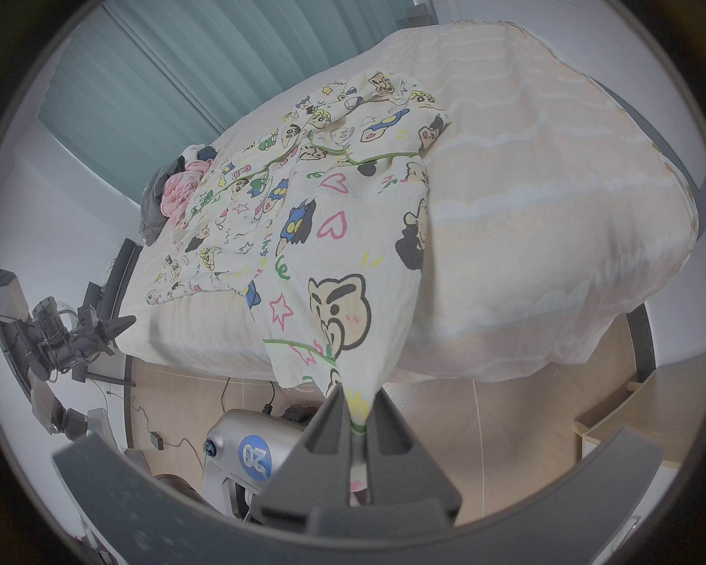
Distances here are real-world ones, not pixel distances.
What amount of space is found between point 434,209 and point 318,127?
0.231 meters

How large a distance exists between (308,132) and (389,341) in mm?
302

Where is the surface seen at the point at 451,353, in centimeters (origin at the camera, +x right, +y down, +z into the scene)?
(7.0, 5.0, 12.1)

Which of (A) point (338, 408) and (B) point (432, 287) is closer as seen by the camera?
(A) point (338, 408)

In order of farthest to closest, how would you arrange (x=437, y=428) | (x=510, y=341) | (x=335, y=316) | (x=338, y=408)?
(x=437, y=428) → (x=510, y=341) → (x=335, y=316) → (x=338, y=408)

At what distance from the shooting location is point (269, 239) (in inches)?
6.72

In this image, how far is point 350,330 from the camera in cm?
7.8

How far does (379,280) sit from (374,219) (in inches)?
1.70

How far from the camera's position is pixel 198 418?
672 millimetres

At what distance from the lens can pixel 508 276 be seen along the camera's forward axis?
0.328 ft

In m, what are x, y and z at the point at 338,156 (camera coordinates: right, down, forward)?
(-0.016, -0.151, 0.202)

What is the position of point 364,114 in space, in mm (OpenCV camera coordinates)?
(17, -230, 207)

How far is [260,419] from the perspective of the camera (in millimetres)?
344

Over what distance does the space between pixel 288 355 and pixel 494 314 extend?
14.2 cm

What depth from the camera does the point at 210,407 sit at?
0.667 meters

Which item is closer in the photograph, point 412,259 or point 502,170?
point 412,259

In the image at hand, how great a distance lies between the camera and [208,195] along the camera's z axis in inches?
13.90

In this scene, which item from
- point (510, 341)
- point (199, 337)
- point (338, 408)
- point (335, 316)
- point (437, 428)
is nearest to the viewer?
point (338, 408)

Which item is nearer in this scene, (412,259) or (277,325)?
(412,259)

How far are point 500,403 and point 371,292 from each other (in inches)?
20.99

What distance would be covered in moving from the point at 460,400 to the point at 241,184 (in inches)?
26.51

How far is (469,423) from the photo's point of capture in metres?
0.358

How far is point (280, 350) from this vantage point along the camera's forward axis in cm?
13.0
